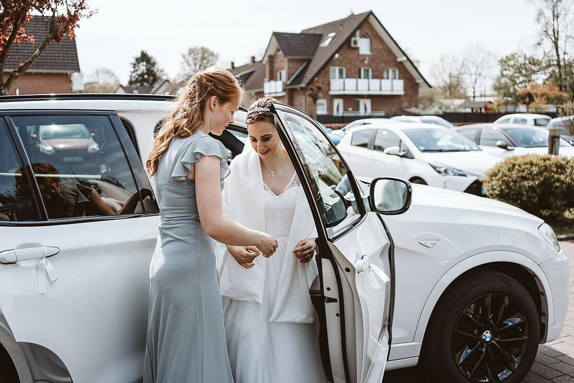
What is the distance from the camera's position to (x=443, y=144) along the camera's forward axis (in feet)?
34.1

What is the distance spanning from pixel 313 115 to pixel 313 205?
1594 inches

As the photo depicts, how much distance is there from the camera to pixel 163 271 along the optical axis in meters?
2.43

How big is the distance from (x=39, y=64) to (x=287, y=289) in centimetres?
2982

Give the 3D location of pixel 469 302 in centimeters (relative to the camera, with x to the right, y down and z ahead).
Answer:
(113, 68, 338)

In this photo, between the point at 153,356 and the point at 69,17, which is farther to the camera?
the point at 69,17

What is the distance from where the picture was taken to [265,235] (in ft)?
7.87

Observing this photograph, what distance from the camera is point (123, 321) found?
102 inches

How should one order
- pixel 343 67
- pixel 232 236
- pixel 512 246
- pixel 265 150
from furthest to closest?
pixel 343 67 → pixel 512 246 → pixel 265 150 → pixel 232 236

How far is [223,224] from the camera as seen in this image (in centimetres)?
229

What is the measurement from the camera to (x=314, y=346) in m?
2.95

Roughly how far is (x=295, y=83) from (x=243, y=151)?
147ft

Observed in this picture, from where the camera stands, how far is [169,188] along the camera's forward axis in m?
2.36

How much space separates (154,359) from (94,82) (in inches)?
3223

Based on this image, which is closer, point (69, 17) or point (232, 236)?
point (232, 236)

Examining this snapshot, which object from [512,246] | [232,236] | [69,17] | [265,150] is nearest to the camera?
[232,236]

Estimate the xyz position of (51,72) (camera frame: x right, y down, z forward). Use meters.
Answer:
(-12.63, -6.37, 29.52)

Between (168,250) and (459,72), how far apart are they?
7808cm

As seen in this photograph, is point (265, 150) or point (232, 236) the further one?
point (265, 150)

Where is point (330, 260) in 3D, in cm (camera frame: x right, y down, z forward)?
(20, 32, 252)

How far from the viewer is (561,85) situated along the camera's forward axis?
49281 millimetres

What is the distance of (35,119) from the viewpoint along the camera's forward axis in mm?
2621

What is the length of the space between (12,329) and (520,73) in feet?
207
